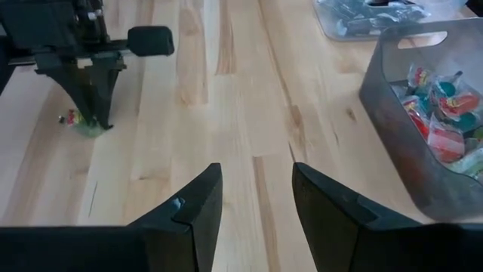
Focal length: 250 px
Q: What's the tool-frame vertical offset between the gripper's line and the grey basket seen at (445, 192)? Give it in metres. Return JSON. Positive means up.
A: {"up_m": -0.059}
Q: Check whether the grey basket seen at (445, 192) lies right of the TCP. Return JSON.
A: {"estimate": true}
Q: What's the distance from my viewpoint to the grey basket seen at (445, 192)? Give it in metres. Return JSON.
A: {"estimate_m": 0.199}
